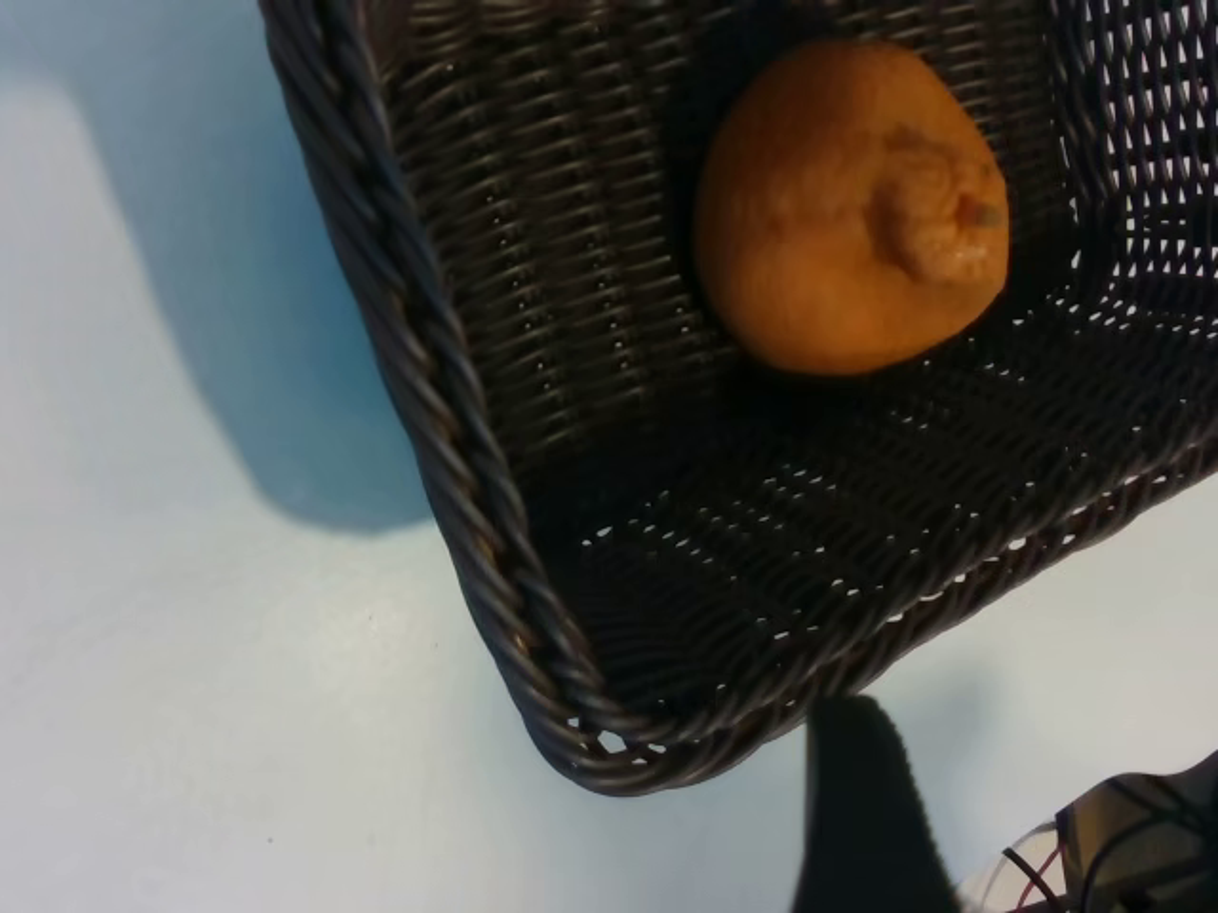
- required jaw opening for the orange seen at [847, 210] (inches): 3.0
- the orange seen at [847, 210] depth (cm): 22.8
